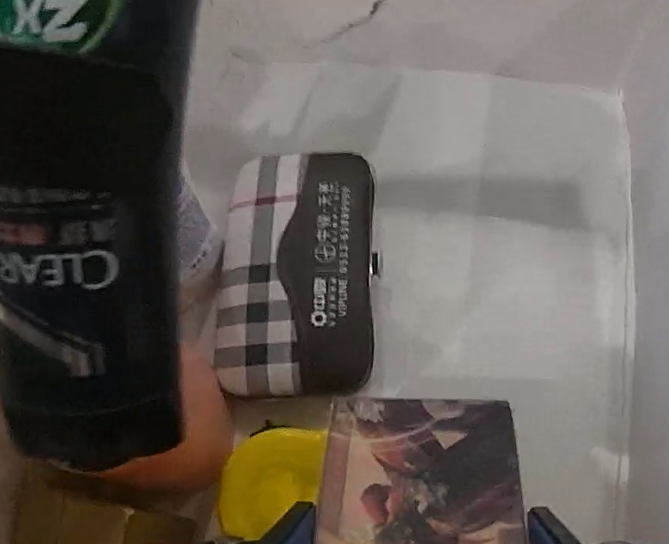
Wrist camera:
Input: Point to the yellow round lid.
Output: <271, 480>
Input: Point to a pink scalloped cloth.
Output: This photo doesn't show any pink scalloped cloth.
